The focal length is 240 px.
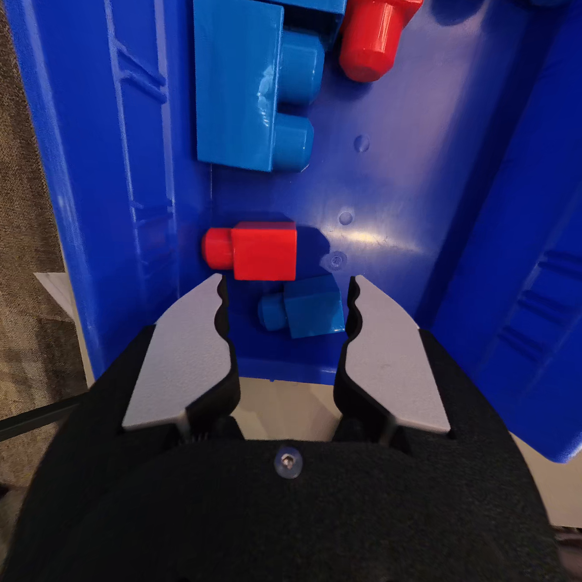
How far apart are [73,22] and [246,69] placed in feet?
0.222

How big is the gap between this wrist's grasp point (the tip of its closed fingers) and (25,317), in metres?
1.393

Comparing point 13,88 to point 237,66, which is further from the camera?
point 13,88

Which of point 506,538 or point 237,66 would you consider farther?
point 237,66

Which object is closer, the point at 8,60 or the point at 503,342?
the point at 503,342

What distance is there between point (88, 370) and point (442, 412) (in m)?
0.275

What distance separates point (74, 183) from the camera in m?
0.069

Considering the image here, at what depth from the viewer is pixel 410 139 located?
150 mm

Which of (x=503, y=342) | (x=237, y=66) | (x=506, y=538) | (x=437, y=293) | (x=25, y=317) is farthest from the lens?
(x=25, y=317)

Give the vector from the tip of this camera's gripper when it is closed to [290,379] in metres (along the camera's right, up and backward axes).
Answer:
(0.001, -0.067, -0.019)

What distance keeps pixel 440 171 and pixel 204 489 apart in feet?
0.641

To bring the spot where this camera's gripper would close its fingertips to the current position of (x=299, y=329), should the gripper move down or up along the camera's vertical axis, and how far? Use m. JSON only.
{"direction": "down", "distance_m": 0.034}

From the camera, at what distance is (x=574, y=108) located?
121 millimetres

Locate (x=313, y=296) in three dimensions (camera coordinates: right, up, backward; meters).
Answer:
(0.015, -0.003, -0.157)

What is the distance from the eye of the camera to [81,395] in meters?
0.937

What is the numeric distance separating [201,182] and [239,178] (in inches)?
0.97

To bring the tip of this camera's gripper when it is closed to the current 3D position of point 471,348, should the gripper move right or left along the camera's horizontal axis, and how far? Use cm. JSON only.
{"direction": "right", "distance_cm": 12.5}

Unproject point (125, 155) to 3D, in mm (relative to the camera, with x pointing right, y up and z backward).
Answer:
(-58, 48, -86)

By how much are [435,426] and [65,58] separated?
0.430ft

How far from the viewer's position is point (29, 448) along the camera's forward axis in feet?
4.190

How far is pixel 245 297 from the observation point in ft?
0.630

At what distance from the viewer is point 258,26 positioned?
10.5cm

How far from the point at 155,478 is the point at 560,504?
51.9cm

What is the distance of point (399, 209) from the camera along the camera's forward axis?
167 mm

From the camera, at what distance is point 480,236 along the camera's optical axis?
0.166 meters

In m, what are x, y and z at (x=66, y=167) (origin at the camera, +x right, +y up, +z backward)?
(-0.061, 0.034, -0.067)

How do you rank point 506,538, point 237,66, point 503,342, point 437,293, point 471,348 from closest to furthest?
point 506,538 → point 237,66 → point 503,342 → point 471,348 → point 437,293
